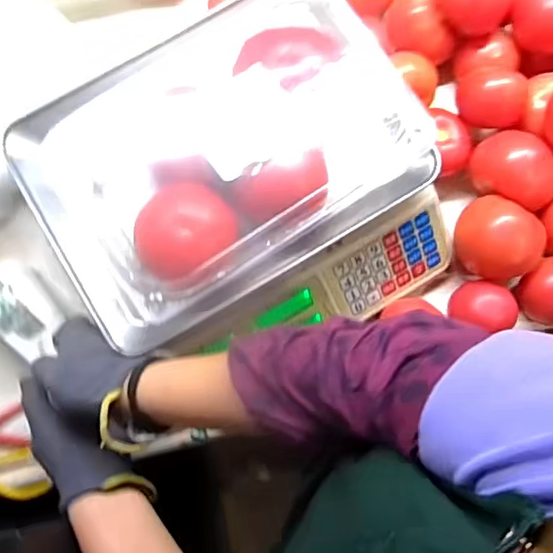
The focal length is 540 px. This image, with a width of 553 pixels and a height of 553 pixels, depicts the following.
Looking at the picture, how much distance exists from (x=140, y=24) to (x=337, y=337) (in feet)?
1.480

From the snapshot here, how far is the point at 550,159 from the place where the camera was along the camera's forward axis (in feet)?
1.666

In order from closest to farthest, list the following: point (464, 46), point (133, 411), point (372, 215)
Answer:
point (133, 411)
point (372, 215)
point (464, 46)

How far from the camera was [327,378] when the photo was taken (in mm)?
314

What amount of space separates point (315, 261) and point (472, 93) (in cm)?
24.0

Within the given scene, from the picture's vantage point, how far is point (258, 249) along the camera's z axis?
1.347 ft

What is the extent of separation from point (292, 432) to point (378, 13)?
18.19 inches

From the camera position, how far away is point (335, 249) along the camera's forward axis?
497mm

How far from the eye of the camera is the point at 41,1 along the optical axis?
56.2 cm

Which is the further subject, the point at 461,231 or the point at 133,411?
the point at 461,231

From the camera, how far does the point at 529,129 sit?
1.811ft

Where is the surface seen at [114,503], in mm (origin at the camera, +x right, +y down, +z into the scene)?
(-130, 184, 426)

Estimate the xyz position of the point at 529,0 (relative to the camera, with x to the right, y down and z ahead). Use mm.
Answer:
(248, -269, 537)

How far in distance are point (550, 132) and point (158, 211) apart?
375 mm

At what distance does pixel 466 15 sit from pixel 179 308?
41.1 centimetres

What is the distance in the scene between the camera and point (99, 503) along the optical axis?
0.424 meters

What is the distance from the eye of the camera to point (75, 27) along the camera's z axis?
57.7cm

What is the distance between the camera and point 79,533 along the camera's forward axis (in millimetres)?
418

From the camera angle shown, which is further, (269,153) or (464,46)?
(464,46)

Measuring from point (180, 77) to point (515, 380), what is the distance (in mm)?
375

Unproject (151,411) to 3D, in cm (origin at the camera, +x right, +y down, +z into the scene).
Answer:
(-9.3, 10.1, 39.9)

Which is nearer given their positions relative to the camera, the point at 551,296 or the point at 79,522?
the point at 79,522

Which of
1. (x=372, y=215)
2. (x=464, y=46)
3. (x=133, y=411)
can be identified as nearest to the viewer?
(x=133, y=411)
